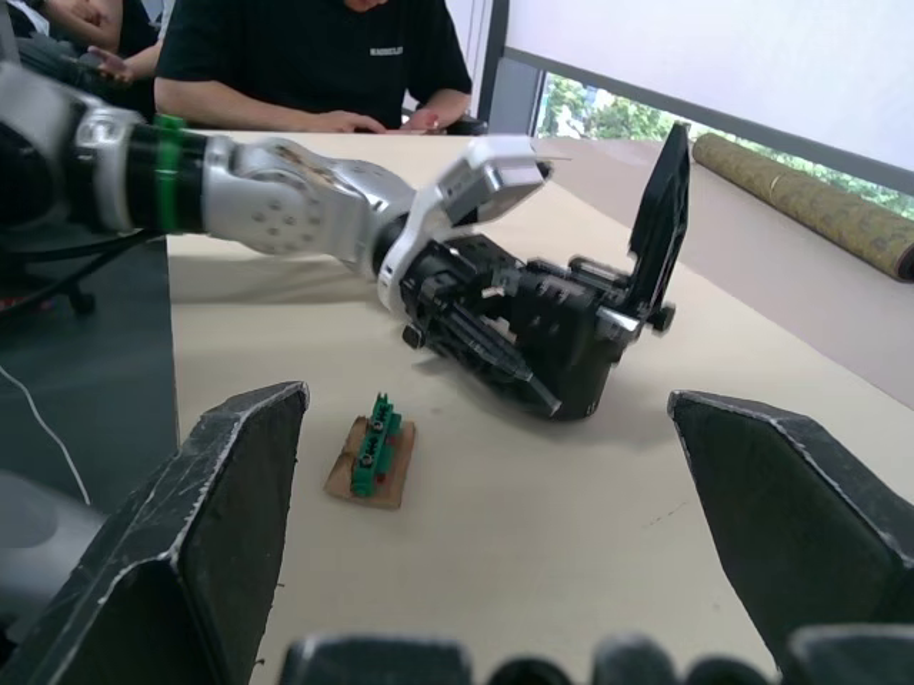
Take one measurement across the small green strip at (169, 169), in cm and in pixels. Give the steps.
Physical span ≈ 6.3 cm
Edges: (169, 117), (169, 233)
Span in the image = 233 - 117 = 116 px
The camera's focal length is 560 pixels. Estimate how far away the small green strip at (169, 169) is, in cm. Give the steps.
Distance = focal length · physical span / span in the image = 560 · 6.3 / 116 = 30.4 cm
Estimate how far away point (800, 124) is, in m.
0.797
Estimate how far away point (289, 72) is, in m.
0.908
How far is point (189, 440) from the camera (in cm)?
7.2
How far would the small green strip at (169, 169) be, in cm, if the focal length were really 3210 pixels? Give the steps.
Distance = focal length · physical span / span in the image = 3210 · 6.3 / 116 = 174.3 cm
